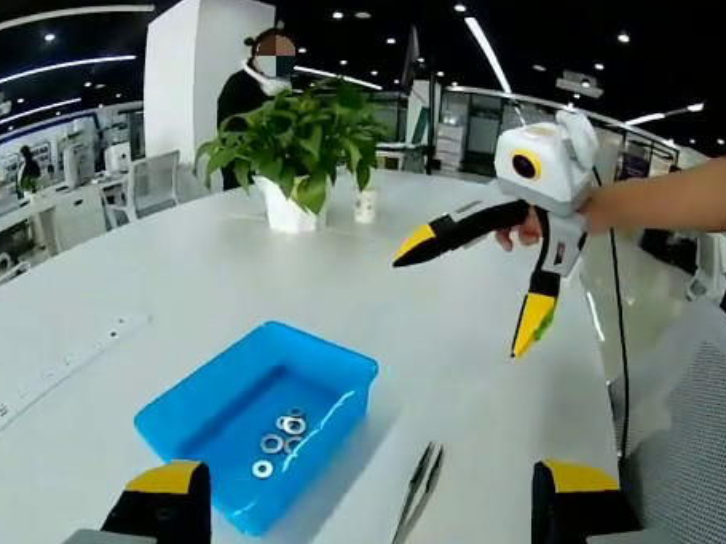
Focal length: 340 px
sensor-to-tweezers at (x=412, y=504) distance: 19.5 cm.
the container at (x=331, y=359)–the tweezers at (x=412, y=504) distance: 14.0 cm.
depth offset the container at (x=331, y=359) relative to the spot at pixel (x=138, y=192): -174.6 cm.
